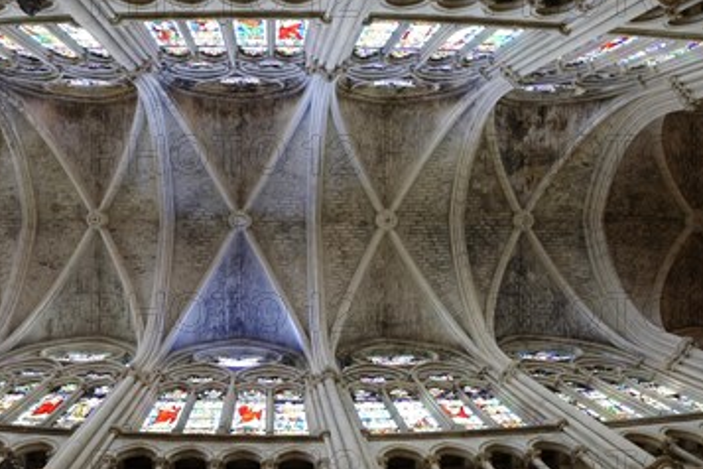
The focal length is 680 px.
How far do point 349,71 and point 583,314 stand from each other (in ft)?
27.2

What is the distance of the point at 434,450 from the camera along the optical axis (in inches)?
390

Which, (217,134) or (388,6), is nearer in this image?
(388,6)

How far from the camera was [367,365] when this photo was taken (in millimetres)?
15363

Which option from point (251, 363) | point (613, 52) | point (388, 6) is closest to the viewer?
point (388, 6)

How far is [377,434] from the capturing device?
10507 mm

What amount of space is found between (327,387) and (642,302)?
9.20 metres

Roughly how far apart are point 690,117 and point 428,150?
637cm

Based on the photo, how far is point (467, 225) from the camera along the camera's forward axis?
57.8ft

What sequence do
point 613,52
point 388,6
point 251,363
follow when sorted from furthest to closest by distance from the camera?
1. point 251,363
2. point 613,52
3. point 388,6

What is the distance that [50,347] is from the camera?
15.7 meters

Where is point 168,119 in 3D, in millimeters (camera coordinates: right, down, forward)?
(-4420, -2779, 15927)

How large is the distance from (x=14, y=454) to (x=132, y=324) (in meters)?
7.62

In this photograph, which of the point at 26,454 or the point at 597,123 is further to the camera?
the point at 597,123

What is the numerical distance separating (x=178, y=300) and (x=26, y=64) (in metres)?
6.52

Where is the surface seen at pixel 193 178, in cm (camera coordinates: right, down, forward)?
(-397, -142, 1673)

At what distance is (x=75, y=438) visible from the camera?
30.1 ft

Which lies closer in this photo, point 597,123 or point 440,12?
point 440,12

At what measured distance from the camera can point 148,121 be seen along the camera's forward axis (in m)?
15.9

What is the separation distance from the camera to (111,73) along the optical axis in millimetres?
14063

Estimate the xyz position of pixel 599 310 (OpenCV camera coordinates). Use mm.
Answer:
(5957, 1815, 17278)

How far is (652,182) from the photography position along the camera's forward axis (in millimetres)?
17826

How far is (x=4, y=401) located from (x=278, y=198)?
26.0ft
